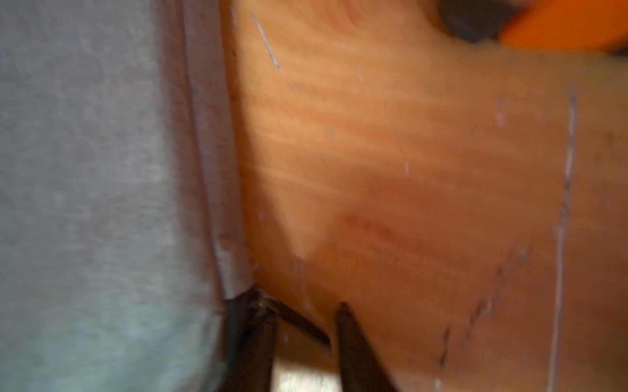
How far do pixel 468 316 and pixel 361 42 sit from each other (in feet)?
0.403

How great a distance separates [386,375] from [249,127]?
10.5 centimetres

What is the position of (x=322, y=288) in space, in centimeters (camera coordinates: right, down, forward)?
(0.6, 4.0, 10.0)

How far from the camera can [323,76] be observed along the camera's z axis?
10.7 cm

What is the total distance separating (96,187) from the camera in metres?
0.080

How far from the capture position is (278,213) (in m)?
0.106

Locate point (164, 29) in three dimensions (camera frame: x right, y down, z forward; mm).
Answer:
(-63, -66, 95)

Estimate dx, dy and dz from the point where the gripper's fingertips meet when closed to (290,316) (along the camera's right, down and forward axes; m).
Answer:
(-0.010, 0.002, 0.006)

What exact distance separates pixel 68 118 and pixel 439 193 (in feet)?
0.492

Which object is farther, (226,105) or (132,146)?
(226,105)

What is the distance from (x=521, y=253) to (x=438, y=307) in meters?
0.039

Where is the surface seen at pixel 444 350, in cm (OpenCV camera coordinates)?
(5.6, 6.1, 9.2)

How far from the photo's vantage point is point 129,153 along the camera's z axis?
0.273ft

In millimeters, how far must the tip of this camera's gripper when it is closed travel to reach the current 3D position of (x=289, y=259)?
26

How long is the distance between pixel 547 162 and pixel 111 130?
17.3 cm

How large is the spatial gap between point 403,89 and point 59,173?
0.459 ft

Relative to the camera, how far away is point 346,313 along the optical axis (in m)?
0.088

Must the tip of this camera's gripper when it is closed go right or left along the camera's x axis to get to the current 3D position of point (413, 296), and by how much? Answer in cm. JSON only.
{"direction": "right", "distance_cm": 4.4}

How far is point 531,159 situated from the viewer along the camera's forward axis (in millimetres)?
91

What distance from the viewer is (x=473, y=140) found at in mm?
95

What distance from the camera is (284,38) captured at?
0.363ft

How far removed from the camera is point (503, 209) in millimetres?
92

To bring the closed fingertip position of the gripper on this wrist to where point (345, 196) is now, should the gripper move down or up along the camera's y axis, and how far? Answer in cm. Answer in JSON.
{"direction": "up", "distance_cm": 5.0}
